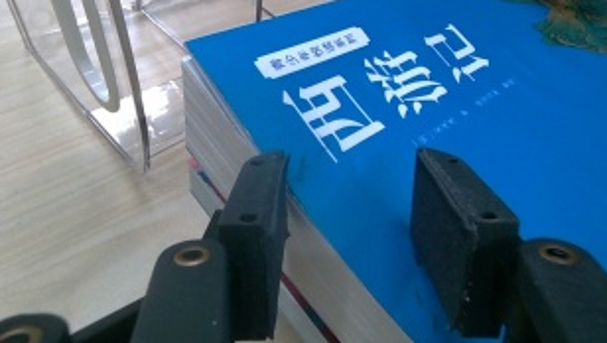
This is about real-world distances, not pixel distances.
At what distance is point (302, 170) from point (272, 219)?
0.03m

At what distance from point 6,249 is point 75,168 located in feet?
0.16

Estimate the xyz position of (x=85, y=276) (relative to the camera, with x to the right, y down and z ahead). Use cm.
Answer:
(-9.5, 4.6, 18.8)

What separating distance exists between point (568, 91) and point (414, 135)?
0.09m

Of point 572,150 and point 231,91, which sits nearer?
point 231,91

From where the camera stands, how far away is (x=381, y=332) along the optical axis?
0.295 feet

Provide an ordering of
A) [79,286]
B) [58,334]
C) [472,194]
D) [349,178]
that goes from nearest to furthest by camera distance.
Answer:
[58,334], [472,194], [349,178], [79,286]

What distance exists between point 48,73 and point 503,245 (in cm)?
26.7

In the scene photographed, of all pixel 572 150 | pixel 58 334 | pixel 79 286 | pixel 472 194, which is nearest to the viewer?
pixel 58 334

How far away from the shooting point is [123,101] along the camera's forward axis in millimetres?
176

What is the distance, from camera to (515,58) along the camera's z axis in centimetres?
17.1

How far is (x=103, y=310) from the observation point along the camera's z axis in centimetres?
18.2

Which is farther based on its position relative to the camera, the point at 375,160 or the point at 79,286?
the point at 79,286

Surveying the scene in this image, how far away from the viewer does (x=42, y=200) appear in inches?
8.05

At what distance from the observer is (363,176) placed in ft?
0.34

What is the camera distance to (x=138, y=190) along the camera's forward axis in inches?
8.57

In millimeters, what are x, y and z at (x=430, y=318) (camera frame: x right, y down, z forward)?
(25, 29, 86)

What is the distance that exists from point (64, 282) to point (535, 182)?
186 millimetres

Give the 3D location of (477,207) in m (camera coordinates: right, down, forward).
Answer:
(0.029, 0.006, 0.071)

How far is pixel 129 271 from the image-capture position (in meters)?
0.19

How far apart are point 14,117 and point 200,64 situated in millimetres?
173

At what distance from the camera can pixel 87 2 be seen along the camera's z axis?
14.6 cm

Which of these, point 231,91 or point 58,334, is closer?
point 58,334
